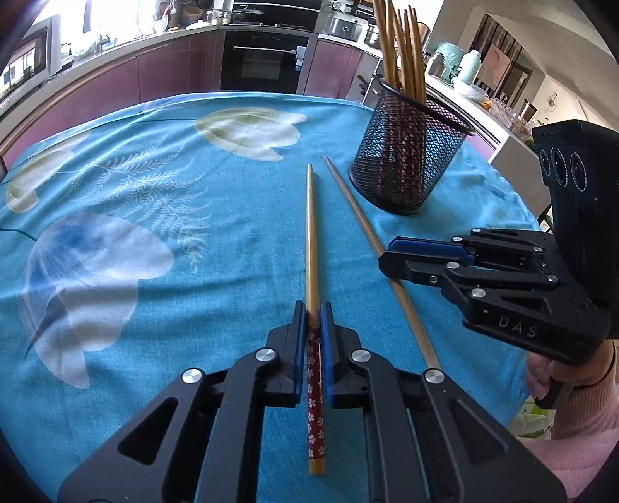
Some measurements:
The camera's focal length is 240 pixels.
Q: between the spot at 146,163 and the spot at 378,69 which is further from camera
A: spot at 378,69
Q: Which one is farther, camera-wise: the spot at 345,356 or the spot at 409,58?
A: spot at 409,58
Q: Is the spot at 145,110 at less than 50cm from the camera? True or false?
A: true
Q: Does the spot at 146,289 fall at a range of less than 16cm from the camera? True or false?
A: true
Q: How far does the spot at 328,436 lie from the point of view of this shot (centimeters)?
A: 9.1
